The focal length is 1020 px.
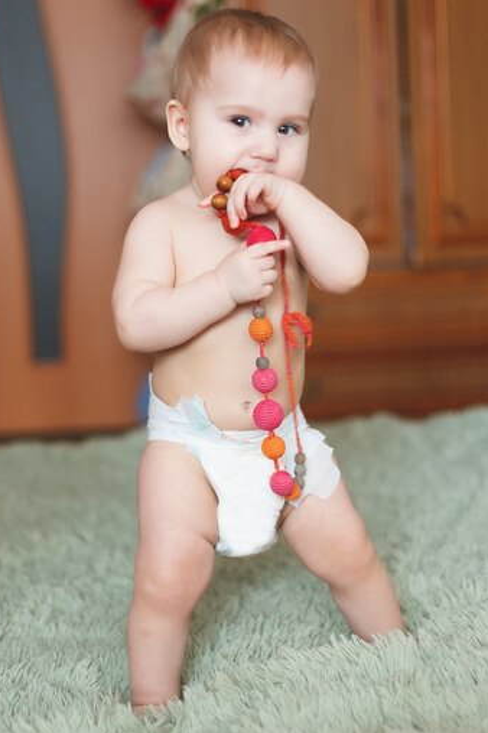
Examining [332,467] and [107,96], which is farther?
[107,96]

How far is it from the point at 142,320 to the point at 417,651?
0.38 m

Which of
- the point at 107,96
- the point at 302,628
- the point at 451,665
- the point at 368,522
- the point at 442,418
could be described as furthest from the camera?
the point at 107,96

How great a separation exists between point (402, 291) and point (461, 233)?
0.19m

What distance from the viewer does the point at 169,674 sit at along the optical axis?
3.01 ft

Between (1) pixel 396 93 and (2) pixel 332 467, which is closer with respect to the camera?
(2) pixel 332 467

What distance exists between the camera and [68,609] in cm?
115

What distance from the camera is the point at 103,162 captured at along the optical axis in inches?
102

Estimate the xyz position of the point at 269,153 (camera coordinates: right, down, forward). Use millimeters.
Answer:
(23, -195, 938)

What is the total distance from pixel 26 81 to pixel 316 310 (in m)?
0.95

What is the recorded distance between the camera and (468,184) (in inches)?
88.9

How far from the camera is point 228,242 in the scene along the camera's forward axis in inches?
38.5

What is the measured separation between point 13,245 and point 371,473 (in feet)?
4.25

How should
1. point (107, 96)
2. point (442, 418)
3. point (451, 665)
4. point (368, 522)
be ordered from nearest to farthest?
point (451, 665) < point (368, 522) < point (442, 418) < point (107, 96)

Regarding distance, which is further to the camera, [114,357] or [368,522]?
[114,357]

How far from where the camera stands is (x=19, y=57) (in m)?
2.51

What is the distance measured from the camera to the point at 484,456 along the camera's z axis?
1.71 m

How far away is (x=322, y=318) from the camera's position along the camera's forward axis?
224 centimetres

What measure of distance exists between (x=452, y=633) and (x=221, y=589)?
312 millimetres

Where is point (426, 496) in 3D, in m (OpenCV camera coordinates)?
(0.27, 0.19, 1.53)

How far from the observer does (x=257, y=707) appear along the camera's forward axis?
0.83m

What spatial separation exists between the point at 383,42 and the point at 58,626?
154 cm

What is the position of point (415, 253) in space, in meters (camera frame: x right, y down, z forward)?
(0.37, -0.25, 2.24)
